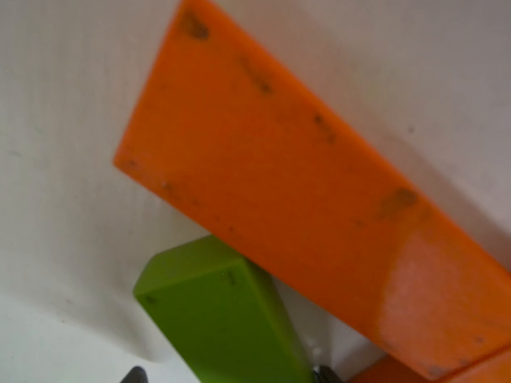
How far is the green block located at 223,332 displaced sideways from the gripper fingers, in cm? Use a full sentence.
The left/right displacement of the green block located at 223,332 relative to the tool tip is 0.2 centimetres left.
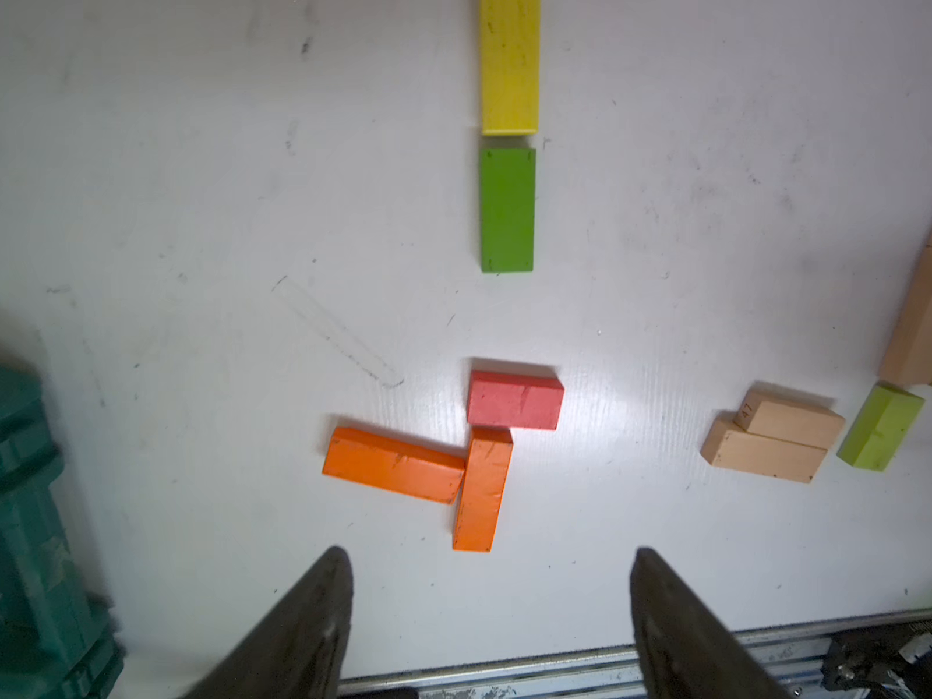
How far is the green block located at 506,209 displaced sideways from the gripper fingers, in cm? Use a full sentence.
The left/right displacement of the green block located at 506,209 relative to the tool tip is 0.8 centimetres right.
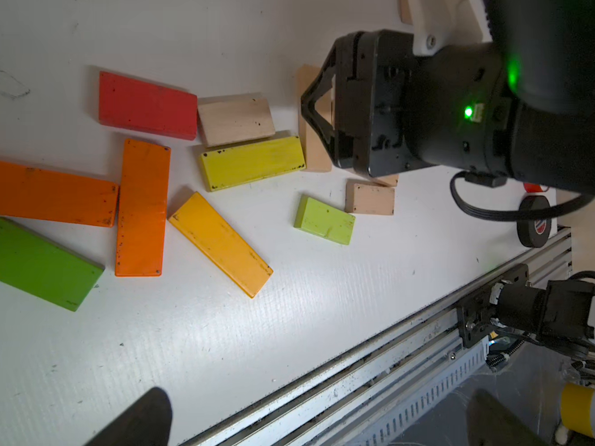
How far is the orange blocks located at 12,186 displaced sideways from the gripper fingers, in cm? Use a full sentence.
The left/right displacement of the orange blocks located at 12,186 relative to the tool tip is 17.8 centimetres left.
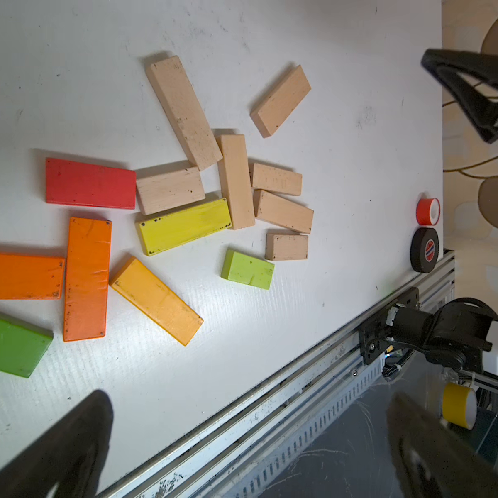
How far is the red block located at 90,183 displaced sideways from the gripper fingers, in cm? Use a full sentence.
The left/right displacement of the red block located at 90,183 relative to the tool tip is 12.0 centimetres left.
